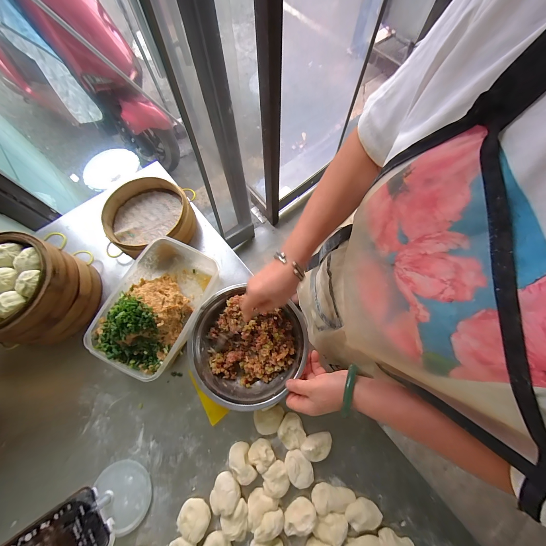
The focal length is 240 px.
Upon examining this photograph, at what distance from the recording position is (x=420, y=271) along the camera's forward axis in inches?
8.11

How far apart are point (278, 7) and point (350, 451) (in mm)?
976

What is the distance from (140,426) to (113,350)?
0.481 feet

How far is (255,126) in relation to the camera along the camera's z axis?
175.4cm

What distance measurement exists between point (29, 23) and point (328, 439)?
1.751m

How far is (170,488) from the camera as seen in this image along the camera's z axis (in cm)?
38.8

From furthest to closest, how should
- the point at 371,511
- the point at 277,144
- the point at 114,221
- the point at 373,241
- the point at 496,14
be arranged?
the point at 277,144
the point at 114,221
the point at 371,511
the point at 373,241
the point at 496,14

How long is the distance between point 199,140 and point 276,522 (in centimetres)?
175.9

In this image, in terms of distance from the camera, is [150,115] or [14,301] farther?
[150,115]

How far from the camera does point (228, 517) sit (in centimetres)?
35.5

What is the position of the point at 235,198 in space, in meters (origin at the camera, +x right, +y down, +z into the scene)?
(-0.174, -0.347, 1.117)

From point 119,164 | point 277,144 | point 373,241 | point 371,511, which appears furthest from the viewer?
point 119,164

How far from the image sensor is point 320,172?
1.401m

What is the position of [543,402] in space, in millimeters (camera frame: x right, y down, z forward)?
(169, 81, 149)

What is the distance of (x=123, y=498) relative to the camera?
382 millimetres

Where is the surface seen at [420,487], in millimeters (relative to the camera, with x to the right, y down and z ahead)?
(237, 343, 382)

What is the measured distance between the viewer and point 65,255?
443 millimetres

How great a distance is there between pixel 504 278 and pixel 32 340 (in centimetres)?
62.8

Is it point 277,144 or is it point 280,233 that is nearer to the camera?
point 277,144

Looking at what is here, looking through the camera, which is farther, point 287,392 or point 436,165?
point 287,392

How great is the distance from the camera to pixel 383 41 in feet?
6.532

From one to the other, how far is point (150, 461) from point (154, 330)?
0.220 m

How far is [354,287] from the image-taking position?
291 millimetres
